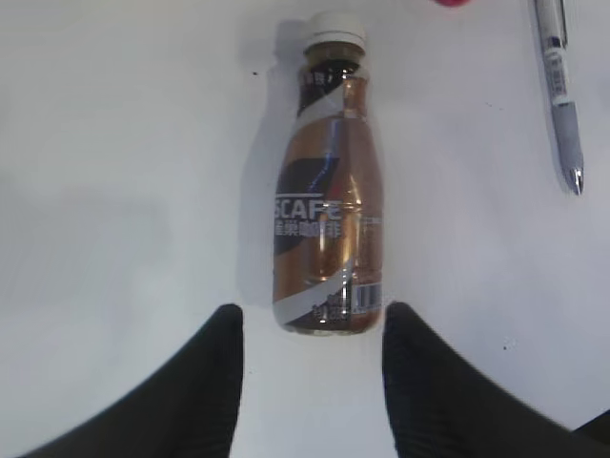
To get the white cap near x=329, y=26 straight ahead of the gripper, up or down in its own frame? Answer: up
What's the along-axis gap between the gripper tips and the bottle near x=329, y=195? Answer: about 0.11 meters
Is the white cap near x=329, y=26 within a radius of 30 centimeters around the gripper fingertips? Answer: yes
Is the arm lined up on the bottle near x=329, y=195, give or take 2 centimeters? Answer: yes
